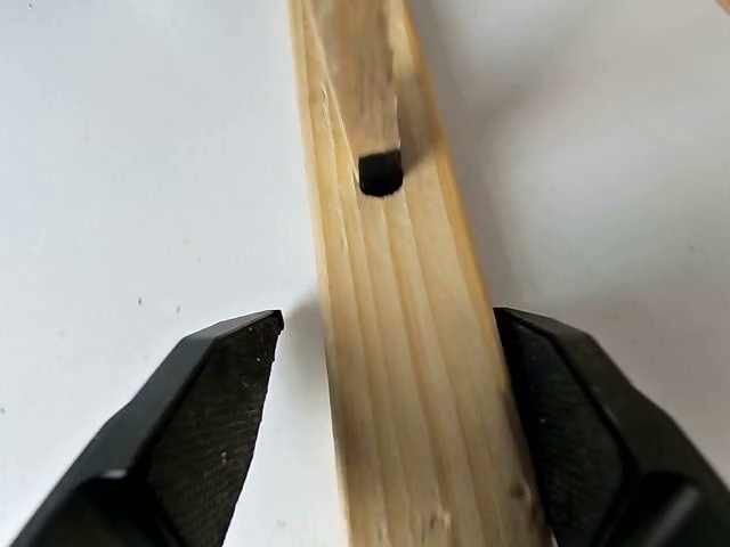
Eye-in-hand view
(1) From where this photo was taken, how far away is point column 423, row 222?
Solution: ~0.088 m.
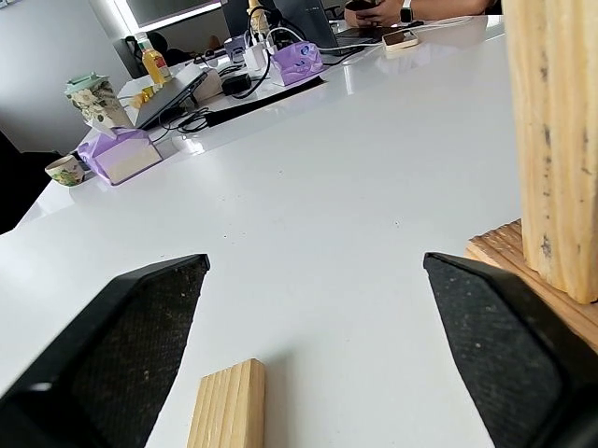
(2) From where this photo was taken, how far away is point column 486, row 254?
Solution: ~0.157 m.
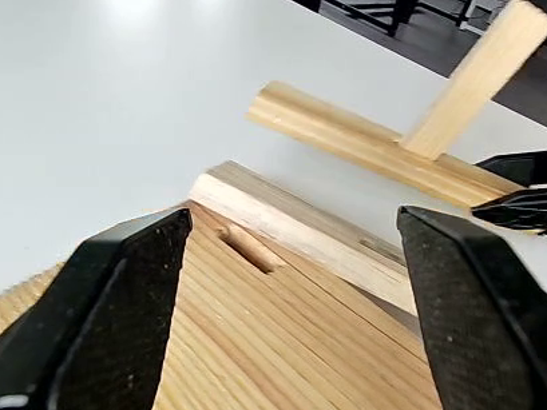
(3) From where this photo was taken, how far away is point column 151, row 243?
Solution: ~0.080 m.
